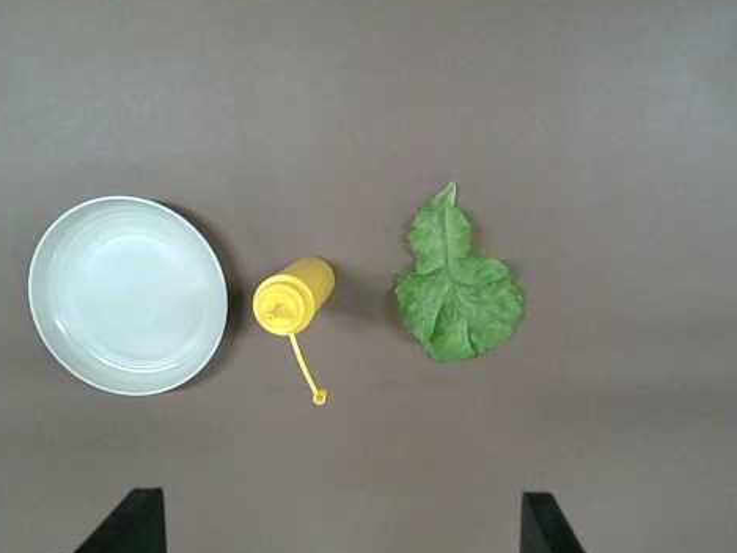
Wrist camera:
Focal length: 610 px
The scene depth at the point at x=275, y=525 is 65.0 centimeters.
The point at x=575, y=503 lies at roughly 62.0 centimeters from the camera.
In the real scene, the point at x=203, y=509 and the point at x=392, y=437 are separated by 22.1 centimeters, point to point.
Along the camera's viewing axis, the point at x=161, y=153 is 59.7 centimeters out.
From the lens, the point at x=13, y=13 is about 58.6 centimeters away.
